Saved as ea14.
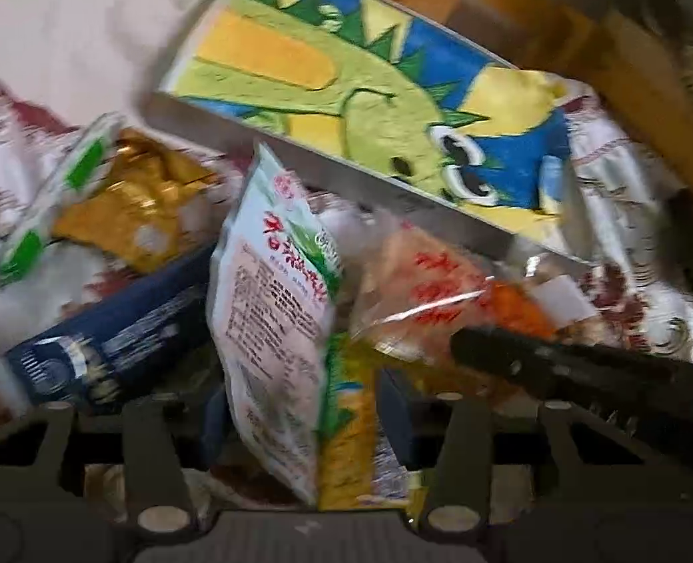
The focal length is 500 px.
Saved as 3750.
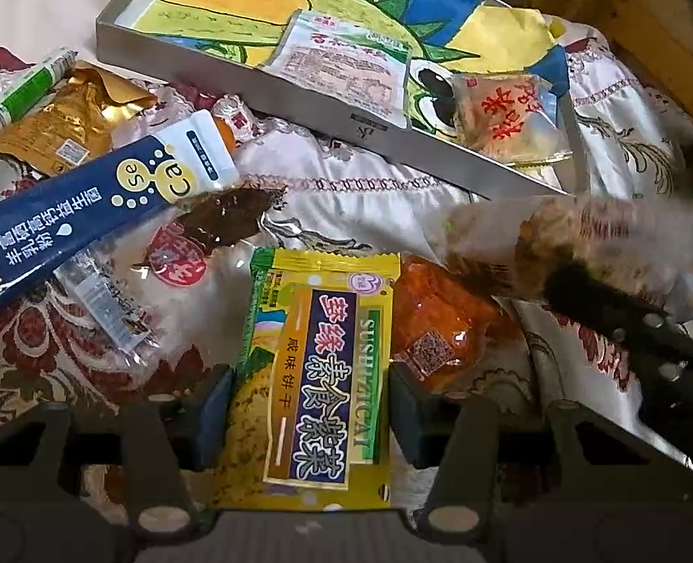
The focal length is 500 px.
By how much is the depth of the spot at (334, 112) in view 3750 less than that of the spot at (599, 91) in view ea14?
32.7 centimetres
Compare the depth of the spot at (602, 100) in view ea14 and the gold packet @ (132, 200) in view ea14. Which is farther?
the spot at (602, 100) in view ea14
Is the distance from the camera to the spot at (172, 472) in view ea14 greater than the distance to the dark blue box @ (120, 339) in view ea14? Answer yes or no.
no
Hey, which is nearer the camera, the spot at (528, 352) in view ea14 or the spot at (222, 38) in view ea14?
the spot at (528, 352) in view ea14
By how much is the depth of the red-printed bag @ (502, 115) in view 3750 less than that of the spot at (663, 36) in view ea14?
20.5 centimetres
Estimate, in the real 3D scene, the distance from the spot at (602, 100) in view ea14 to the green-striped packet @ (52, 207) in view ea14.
69.5 centimetres
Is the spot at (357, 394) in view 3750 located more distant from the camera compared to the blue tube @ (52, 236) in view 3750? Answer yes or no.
no
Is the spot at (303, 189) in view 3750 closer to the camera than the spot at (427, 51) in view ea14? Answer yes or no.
yes
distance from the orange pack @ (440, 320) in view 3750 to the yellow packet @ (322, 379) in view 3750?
7.2 centimetres
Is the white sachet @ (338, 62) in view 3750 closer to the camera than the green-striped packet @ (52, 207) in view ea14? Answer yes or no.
no
